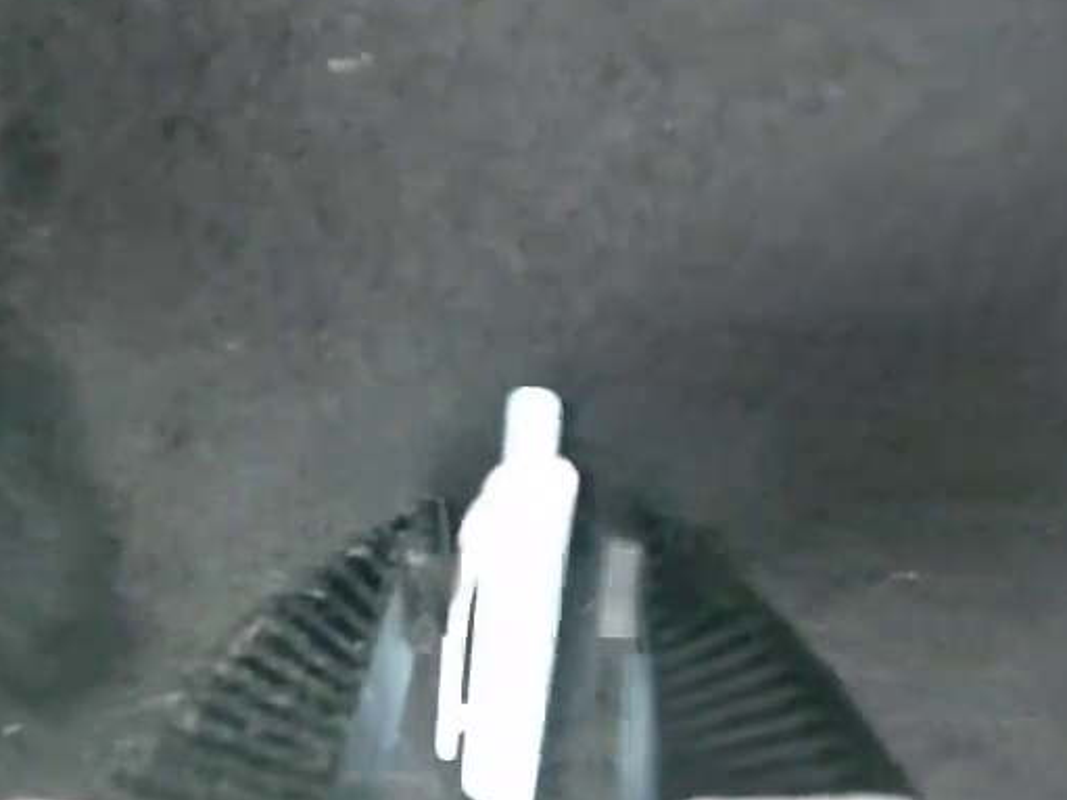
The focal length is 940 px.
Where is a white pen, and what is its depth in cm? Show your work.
Pixel: (502, 631)
Edges: (440, 646), (554, 662)
Size in the image = √((554 - 440)² + (662 - 646)²) = 115 px
Physical size ≈ 1.6 cm
Depth = focal length × physical size / size in the image = 940 × 1.6 / 115 = 13.1 cm
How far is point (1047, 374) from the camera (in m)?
0.103
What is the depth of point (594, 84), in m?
0.090
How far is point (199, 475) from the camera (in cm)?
12.0
